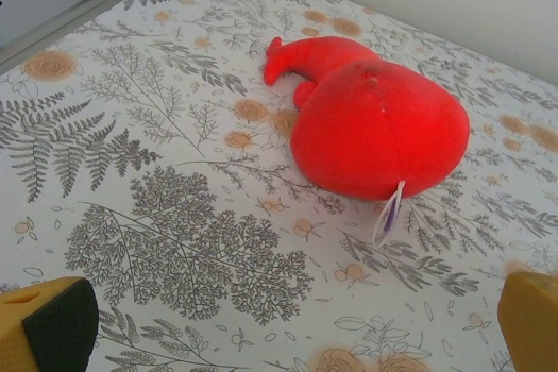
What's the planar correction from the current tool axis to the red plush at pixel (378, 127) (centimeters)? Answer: Right: 5 centimeters, then down: 4 centimeters.
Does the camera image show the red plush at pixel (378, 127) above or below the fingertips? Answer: Above.
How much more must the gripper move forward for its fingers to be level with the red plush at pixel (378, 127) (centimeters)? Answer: Roughly 18 centimeters.
